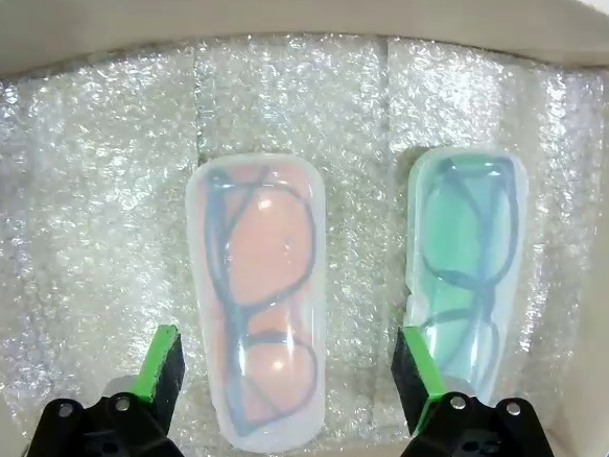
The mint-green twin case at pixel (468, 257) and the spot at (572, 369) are 0.12 meters apart.
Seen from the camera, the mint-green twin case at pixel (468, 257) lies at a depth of 0.18 meters.
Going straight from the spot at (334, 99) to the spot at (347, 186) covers 0.04 meters.
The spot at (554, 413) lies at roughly 0.20 meters from the camera.
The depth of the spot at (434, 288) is 0.18 meters.
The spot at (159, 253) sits 0.18 meters from the camera.
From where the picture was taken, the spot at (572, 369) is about 0.19 meters away.
